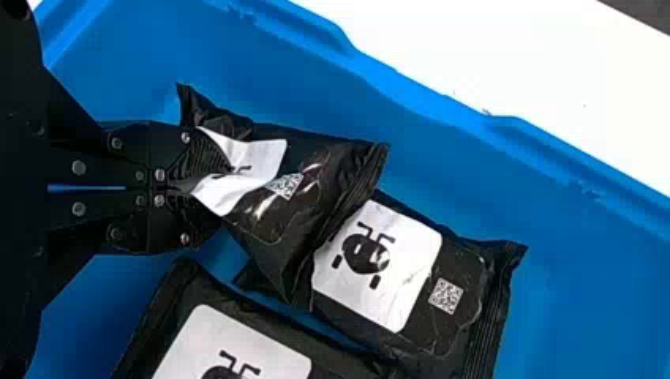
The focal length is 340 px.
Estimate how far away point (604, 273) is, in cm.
18.7
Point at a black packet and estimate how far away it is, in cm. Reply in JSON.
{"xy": [432, 326], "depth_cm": 17.8}
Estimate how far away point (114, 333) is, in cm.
18.5
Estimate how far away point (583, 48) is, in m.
0.261
